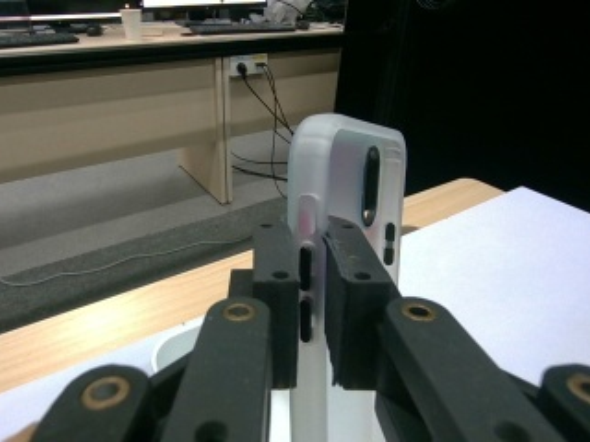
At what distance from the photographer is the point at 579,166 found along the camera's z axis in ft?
3.459

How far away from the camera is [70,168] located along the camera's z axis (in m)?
1.430

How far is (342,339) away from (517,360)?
0.369m

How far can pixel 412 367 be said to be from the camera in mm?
63

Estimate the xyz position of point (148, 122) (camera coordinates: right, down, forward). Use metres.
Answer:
(-0.566, -0.381, 1.510)

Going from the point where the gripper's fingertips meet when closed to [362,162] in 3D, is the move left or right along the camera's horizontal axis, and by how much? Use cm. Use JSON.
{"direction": "right", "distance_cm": 1.8}

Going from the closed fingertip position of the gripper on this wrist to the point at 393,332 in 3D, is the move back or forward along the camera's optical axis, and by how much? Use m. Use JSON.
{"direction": "back", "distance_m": 0.043}

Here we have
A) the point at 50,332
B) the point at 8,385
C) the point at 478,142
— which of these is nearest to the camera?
the point at 8,385

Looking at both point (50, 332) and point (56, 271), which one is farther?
point (56, 271)

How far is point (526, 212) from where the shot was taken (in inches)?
24.02

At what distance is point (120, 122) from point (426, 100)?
1.100 metres

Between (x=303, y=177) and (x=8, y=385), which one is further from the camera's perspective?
(x=8, y=385)

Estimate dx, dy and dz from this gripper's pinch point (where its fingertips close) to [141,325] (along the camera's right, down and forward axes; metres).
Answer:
(-0.165, 0.102, 0.298)

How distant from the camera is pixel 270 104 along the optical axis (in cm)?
173.0

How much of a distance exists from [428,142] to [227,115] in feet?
2.636

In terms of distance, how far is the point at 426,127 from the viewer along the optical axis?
142.4 centimetres

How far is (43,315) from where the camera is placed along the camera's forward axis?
125.5 centimetres

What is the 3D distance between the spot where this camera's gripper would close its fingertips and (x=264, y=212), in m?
1.754

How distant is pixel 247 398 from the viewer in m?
0.053

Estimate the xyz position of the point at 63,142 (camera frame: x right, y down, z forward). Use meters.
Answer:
(-0.824, -0.279, 1.372)

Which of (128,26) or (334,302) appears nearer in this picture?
(334,302)

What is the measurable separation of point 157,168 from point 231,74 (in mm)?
863

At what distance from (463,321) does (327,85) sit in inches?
64.09

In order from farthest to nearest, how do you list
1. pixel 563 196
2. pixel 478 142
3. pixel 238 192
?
pixel 238 192, pixel 478 142, pixel 563 196

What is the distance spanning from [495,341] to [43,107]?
145.2 centimetres

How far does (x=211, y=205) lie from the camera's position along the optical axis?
189.2cm

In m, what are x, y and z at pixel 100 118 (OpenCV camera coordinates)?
(-0.705, -0.371, 1.406)
